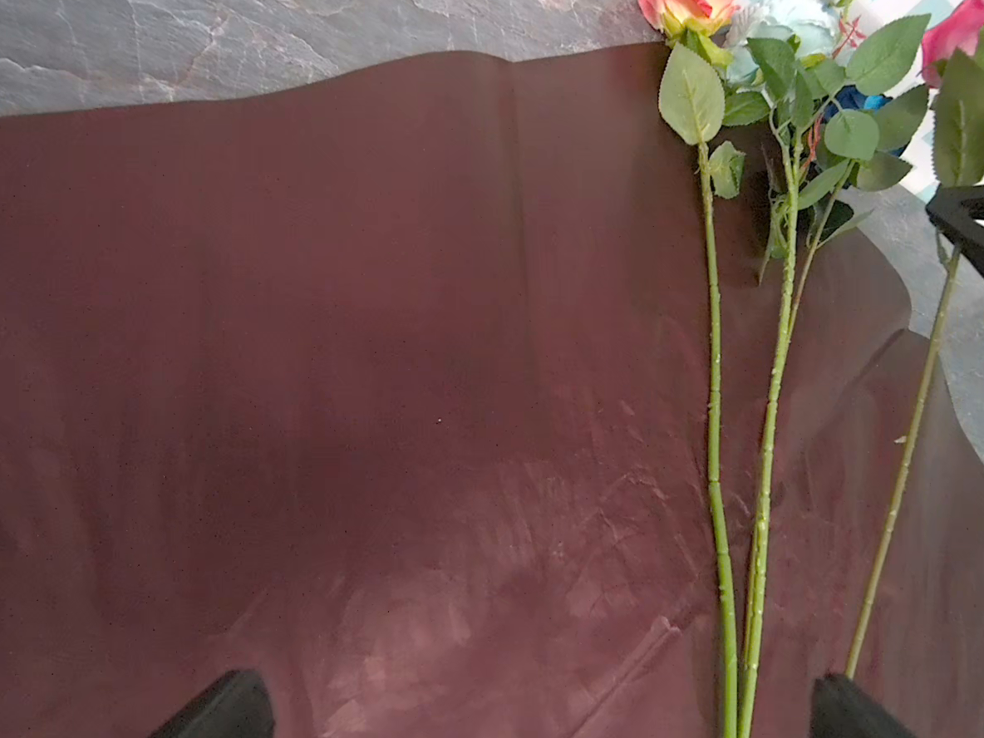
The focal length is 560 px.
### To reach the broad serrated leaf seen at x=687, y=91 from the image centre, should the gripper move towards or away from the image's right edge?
Towards

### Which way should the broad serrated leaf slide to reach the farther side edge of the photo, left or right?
Left

